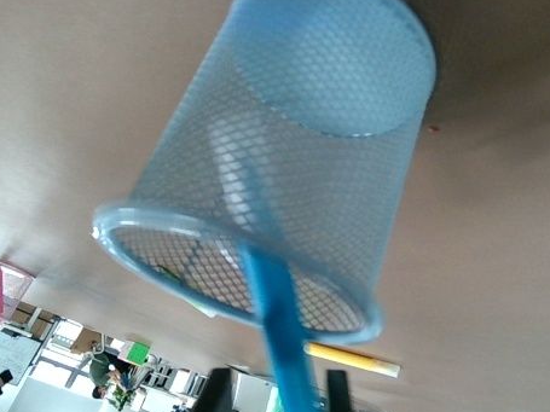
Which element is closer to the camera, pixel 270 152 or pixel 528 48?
pixel 270 152

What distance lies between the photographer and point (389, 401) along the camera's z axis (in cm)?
84.4

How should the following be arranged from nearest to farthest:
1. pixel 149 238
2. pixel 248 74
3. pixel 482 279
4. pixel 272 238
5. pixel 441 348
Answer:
pixel 272 238 → pixel 248 74 → pixel 149 238 → pixel 482 279 → pixel 441 348

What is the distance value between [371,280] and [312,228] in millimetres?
25

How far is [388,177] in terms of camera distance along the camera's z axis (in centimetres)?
13.0

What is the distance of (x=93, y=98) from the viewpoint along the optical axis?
0.27 metres

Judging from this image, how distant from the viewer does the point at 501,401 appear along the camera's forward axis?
21.58 inches

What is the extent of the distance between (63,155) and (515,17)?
31.8 cm

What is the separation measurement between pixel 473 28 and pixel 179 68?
0.13 metres

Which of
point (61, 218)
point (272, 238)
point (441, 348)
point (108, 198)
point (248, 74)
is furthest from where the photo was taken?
point (61, 218)

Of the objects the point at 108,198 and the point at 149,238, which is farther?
the point at 108,198

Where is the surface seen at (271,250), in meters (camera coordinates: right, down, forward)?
(-0.001, 0.010, 0.107)

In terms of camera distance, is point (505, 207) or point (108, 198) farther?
point (108, 198)

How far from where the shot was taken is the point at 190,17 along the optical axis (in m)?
0.19

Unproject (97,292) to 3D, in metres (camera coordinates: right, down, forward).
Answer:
(-0.328, 0.162, 0.886)

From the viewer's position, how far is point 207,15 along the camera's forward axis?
184mm

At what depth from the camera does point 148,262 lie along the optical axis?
0.16m

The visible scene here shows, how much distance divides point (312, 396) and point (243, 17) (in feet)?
0.38

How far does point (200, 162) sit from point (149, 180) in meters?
0.01

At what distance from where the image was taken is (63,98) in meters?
0.28

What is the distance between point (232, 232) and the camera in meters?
0.11

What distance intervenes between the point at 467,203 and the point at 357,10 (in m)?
0.13

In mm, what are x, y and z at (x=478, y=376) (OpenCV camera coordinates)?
(223, 187, 488)
